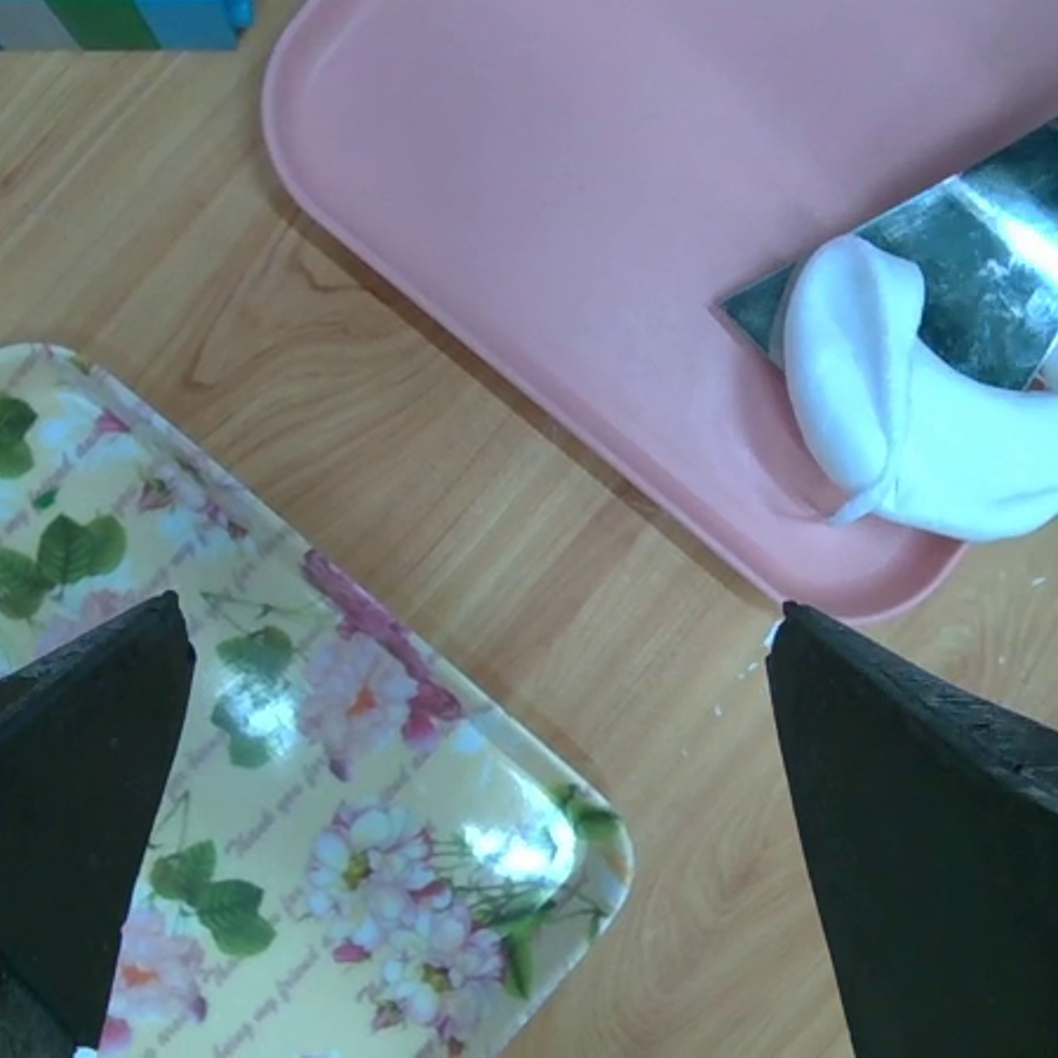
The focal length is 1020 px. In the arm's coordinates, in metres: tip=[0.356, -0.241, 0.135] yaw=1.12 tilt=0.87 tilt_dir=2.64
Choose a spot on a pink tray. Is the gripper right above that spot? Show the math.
Pink tray: at (591, 116)
Where the gripper would land: (452, 558)
Offset right in the picture ≈ 0.035 m
Offset up in the picture ≈ 0.117 m
Picture right, in the arm's axes = (cos(yaw), sin(yaw)) = (cos(1.12), sin(1.12)) = (0.436, 0.900)
Picture up, in the arm's axes = (-sin(yaw), cos(yaw)) = (-0.900, 0.436)
Move = offset right * picture right + offset up * picture up = 0.035 * (0.436, 0.900) + 0.117 * (-0.900, 0.436) = (-0.090, 0.083) m
Target = tip + move = (0.356, -0.241) + (-0.090, 0.083) = (0.266, -0.158) m
Distance to move = sqrt((-0.090)^2 + 0.083^2) = 0.122 m
Lined up (within 0.02 m)? 0.122 >= 0.02, so no
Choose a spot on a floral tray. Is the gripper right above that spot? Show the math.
Floral tray: at (384, 887)
Where the gripper would land: (452, 558)
Offset right in the picture ≈ -0.017 m
Offset up in the picture ≈ -0.088 m
Picture right, in the arm's axes = (cos(yaw), sin(yaw)) = (cos(1.12), sin(1.12)) = (0.436, 0.900)
Picture up, in the arm's axes = (-sin(yaw), cos(yaw)) = (-0.900, 0.436)
Move = offset right * picture right + offset up * picture up = -0.017 * (0.436, 0.900) + (-0.088) * (-0.900, 0.436) = (0.072, -0.054) m
Target = tip + move = (0.356, -0.241) + (0.072, -0.054) = (0.428, -0.295) m
Distance to move = sqrt(0.072^2 + (-0.054)^2) = 0.090 m
Lined up (within 0.02 m)? 0.090 >= 0.02, so no
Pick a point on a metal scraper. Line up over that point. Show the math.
Metal scraper: at (1014, 229)
Where the gripper would land: (452, 558)
Offset right in the picture ≈ 0.143 m
Offset up in the picture ≈ 0.087 m
Picture right, in the arm's axes = (cos(yaw), sin(yaw)) = (cos(1.12), sin(1.12)) = (0.436, 0.900)
Picture up, in the arm's axes = (-sin(yaw), cos(yaw)) = (-0.900, 0.436)
Move = offset right * picture right + offset up * picture up = 0.143 * (0.436, 0.900) + 0.087 * (-0.900, 0.436) = (-0.016, 0.167) m
Target = tip + move = (0.356, -0.241) + (-0.016, 0.167) = (0.340, -0.074) m
Distance to move = sqrt((-0.016)^2 + 0.167^2) = 0.168 m
Lined up to begin with (within 0.02 m)? 0.168 >= 0.02, so no
